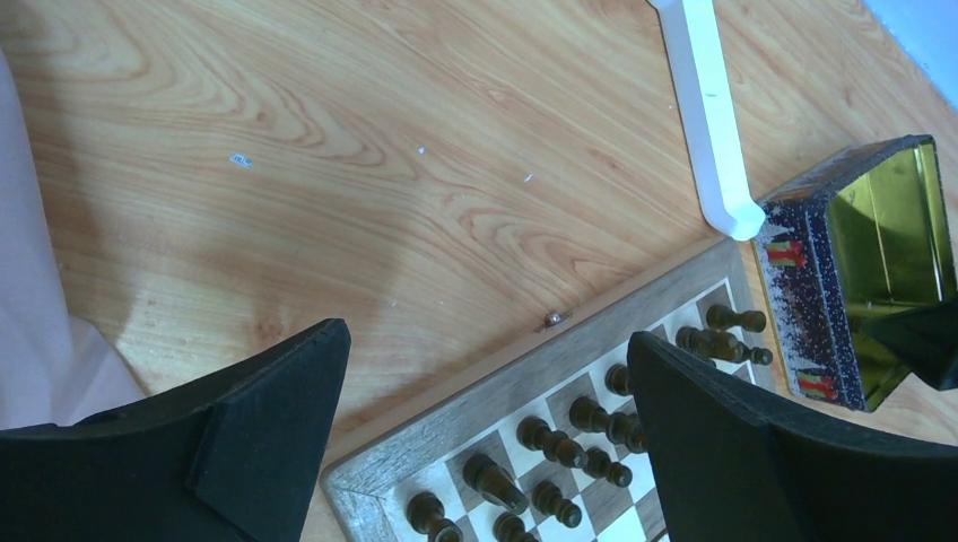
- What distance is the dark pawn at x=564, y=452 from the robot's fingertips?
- 9.7 centimetres
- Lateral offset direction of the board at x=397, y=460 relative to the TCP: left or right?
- Left
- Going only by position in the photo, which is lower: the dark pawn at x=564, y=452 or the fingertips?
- The dark pawn at x=564, y=452
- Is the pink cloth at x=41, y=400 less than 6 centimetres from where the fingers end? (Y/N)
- N
